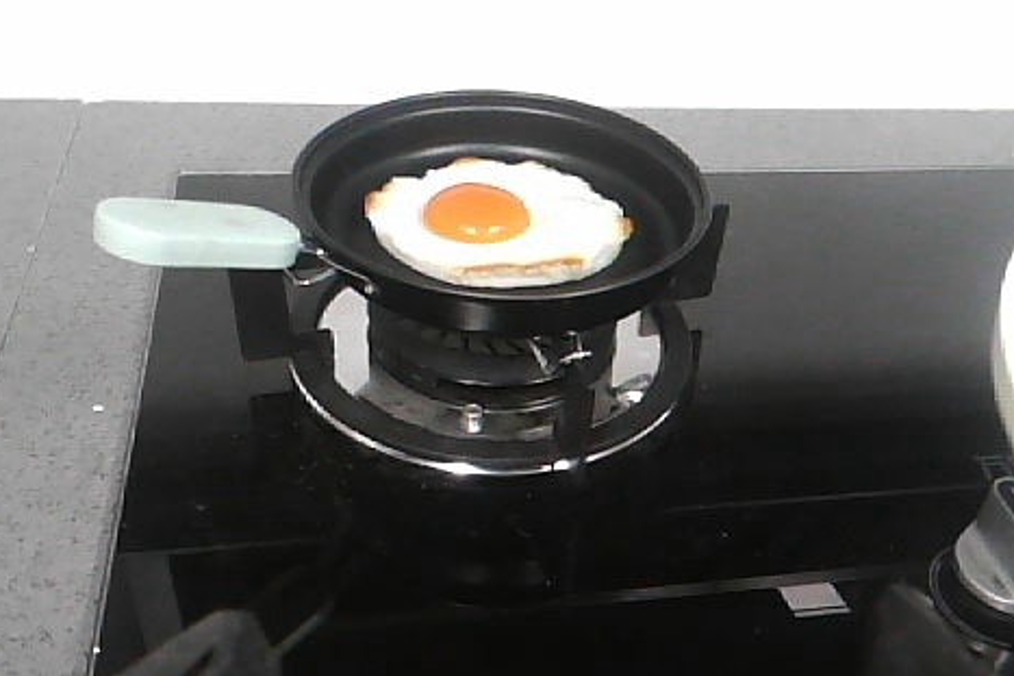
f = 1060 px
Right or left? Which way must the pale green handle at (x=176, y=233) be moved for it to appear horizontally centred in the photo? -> Right
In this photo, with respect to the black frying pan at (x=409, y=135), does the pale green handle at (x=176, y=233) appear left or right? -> Left
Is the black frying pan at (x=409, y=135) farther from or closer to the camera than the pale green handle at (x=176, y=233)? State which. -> Farther
